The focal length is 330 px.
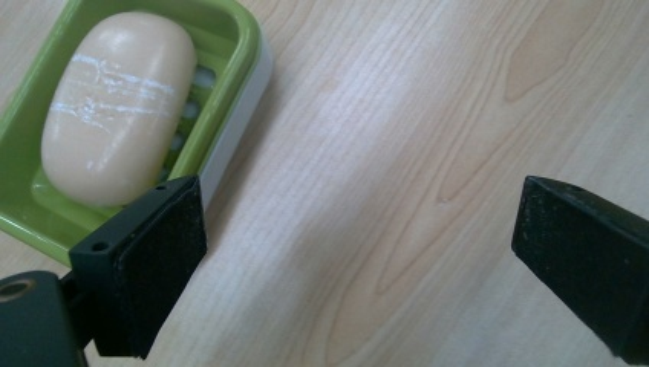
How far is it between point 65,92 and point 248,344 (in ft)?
0.45

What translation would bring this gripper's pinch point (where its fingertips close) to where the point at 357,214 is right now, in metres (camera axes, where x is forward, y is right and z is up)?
(0.046, 0.006, -0.013)

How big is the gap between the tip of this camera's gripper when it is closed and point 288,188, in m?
0.06

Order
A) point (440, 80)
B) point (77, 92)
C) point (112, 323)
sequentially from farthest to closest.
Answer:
point (440, 80)
point (77, 92)
point (112, 323)

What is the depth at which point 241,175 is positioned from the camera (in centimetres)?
16.6

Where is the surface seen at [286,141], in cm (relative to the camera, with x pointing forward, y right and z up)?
(16.7, -1.9, 2.1)

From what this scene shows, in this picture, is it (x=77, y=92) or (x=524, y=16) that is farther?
(x=524, y=16)

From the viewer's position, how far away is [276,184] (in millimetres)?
164

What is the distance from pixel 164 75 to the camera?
0.14m

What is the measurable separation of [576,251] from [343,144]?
4.18 inches

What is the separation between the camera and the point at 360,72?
169 mm

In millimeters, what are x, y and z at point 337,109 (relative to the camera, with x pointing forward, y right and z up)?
(167, 6, 37)

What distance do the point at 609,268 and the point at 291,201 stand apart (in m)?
0.12

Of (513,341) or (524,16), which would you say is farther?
(524,16)

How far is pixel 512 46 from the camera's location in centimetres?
16.3

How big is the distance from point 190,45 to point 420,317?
0.16 m

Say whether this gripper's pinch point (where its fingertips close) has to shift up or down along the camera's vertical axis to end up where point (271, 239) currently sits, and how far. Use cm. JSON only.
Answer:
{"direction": "down", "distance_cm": 2.5}

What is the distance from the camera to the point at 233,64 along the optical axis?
0.14m

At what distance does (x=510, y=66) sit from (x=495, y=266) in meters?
0.10

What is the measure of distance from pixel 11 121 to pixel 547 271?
0.21m

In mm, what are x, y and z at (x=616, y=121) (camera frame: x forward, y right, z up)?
(153, 135, 29)

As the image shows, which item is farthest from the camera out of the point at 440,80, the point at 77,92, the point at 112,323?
the point at 440,80

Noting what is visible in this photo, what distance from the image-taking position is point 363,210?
0.16m

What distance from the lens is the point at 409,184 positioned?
0.516ft

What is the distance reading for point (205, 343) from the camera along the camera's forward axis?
156mm

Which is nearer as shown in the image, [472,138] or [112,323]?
[112,323]

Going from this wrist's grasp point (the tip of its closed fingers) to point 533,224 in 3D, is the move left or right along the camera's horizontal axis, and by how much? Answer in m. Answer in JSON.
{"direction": "right", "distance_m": 0.046}
